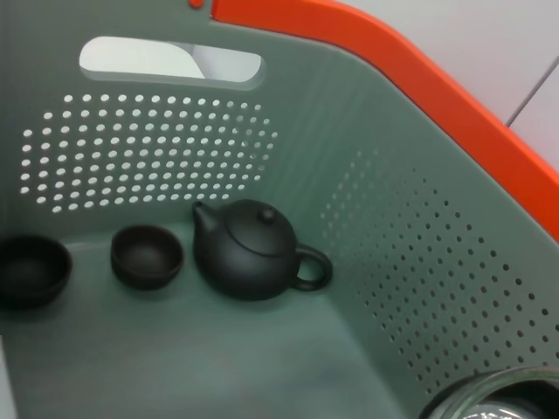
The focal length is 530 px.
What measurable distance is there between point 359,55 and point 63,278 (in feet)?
0.761

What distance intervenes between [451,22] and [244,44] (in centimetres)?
14.7

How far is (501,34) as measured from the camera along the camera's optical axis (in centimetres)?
33.4

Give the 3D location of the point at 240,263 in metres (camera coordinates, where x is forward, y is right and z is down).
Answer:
(0.357, -0.030, 0.034)

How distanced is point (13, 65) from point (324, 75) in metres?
0.182

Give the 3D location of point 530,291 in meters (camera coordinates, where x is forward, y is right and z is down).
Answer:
(0.286, 0.131, 0.042)

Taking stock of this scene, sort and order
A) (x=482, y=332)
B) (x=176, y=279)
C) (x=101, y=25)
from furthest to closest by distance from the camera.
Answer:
(x=176, y=279)
(x=482, y=332)
(x=101, y=25)

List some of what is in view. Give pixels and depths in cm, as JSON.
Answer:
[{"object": "dark teapot", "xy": [249, 250], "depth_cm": 35.7}]

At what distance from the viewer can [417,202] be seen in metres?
0.341

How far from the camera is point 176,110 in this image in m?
0.330

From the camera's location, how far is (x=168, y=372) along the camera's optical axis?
327mm

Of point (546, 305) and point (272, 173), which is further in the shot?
point (272, 173)

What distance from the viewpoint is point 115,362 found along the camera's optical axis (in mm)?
319

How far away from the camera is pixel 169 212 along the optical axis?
38.7cm

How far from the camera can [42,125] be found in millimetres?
292

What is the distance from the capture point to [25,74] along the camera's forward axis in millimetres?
265

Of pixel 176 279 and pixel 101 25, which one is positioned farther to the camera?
pixel 176 279

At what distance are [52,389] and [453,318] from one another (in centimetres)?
23.5
